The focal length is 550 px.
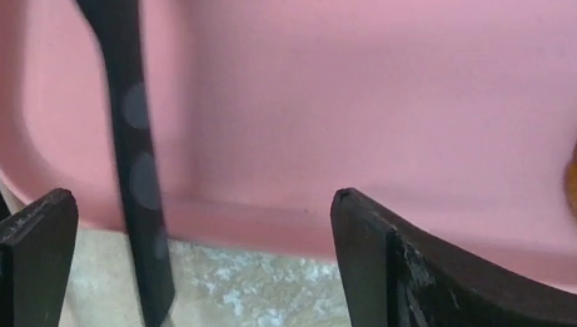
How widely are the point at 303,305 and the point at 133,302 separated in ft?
0.191

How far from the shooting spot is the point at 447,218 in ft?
0.603

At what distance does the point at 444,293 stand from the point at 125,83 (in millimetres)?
87

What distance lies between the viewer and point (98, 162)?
167mm

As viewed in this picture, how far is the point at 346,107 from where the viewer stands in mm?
170

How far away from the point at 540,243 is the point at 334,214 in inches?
3.02

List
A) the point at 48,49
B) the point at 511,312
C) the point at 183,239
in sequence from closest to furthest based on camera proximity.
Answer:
1. the point at 511,312
2. the point at 48,49
3. the point at 183,239

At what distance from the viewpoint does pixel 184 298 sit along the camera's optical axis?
0.185 metres

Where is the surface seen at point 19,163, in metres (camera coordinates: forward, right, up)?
(0.162, -0.085, 0.000)

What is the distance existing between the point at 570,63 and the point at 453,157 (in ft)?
0.141

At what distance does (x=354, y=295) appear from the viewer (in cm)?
13.5

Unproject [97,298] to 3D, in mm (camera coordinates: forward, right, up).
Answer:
(182, -66, -47)

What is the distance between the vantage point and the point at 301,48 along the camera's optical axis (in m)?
0.164

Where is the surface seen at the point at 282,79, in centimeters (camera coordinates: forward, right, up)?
(16.6, -0.2, 2.5)

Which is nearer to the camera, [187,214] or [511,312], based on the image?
[511,312]

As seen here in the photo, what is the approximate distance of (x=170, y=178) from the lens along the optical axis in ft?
0.561

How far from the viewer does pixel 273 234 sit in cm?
17.8

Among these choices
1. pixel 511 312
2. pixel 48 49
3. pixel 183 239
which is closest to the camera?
pixel 511 312

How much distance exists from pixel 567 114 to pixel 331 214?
0.258ft

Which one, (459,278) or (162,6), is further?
(162,6)

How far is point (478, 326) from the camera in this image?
75 mm

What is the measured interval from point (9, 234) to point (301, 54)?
0.098 m

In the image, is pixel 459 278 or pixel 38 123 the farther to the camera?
pixel 38 123
